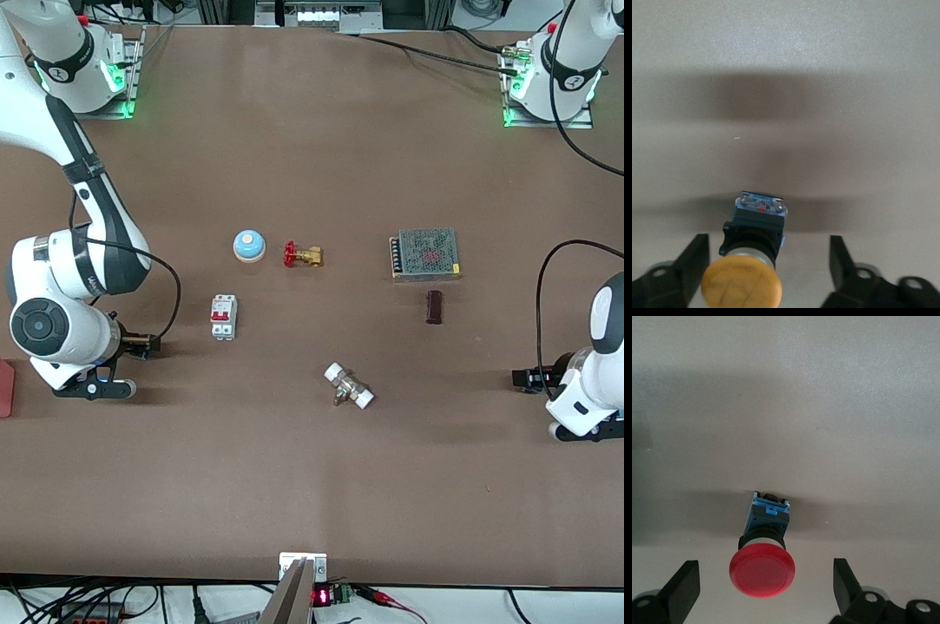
The camera is separated from the red button at 762,572 by 140 mm.
The camera is separated from the surface at 805,400 by 184 mm.
The camera is separated from the surface at 760,338 by 169 mm.
The camera is separated from the surface at 754,394 by 181 mm.
